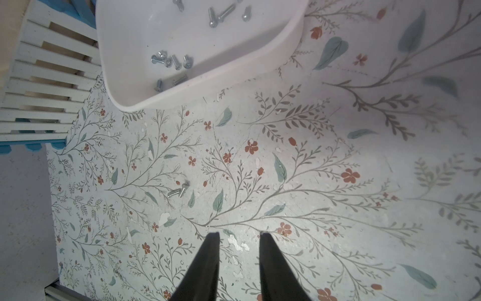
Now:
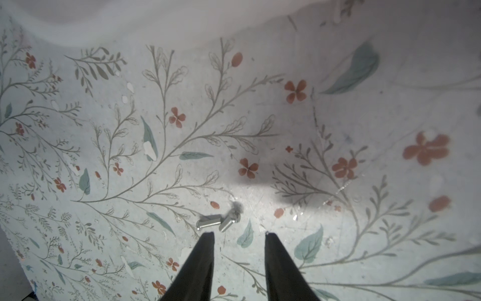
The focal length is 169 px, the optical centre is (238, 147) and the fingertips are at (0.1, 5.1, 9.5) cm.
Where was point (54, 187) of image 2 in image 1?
[97, 181]
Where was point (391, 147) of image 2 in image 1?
[241, 147]
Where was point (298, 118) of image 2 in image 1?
[209, 136]
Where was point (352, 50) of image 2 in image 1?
[223, 110]
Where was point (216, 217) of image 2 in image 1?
[178, 190]
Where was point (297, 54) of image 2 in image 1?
[207, 111]
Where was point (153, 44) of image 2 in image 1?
[157, 108]
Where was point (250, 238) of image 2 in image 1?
[193, 200]
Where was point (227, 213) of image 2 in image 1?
[183, 187]
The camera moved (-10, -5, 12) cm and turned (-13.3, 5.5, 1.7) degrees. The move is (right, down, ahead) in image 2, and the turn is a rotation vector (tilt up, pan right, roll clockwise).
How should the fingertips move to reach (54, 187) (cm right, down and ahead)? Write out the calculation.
Same point in image 1: (97, 181)
Lens distortion: small
With the camera's turn undone = (97, 181) rotated by (13.3, -5.5, -1.7) degrees = (71, 147)
Parallax in y = 147 − 187 = -40 px
Pixels from centre = 147 − 147 = 0 px
Depth = (focal length × move down − pixels from centre × move ahead) / parallax = (169 × (-5) − 0 × 12) / (-40) = (-845 − 0) / (-40) = -845 / (-40) = 21.1 cm
Right of the camera ≈ -23.1 cm
Down from the camera ≈ 4.7 cm
Offset = (right, down, depth) − fingertips = (-23.1, 4.7, 21.1) − (0.1, 5.1, 9.5) = (-23.2, -0.4, 11.6) cm
Between the fingers? no
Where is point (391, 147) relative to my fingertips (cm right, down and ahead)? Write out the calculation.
Same point in image 1: (241, 147)
Lens distortion: small
With the camera's turn undone = (241, 147) rotated by (13.3, -5.5, -1.7) degrees = (224, 107)
Parallax in x = 224 − 391 = -167 px
Pixels from centre = 224 − 238 = -14 px
Depth = (focal length × move right − pixels from centre × move ahead) / parallax = (169 × (-10) − (-14) × 12) / (-167) = (-1690 − (-168)) / (-167) = -1522 / (-167) = 9.1 cm
Right of the camera = (x − centre x) × depth / focal length = (391 − 238) × 9.1 / 169 = 8.2 cm
Down from the camera = (y − centre y) × depth / focal length = (147 − 147) × 9.1 / 169 = 0.0 cm
Offset = (right, down, depth) − fingertips = (8.2, 0.0, 9.1) − (0.1, 5.1, 9.5) = (8.1, -5.1, -0.4) cm
Between the fingers? no
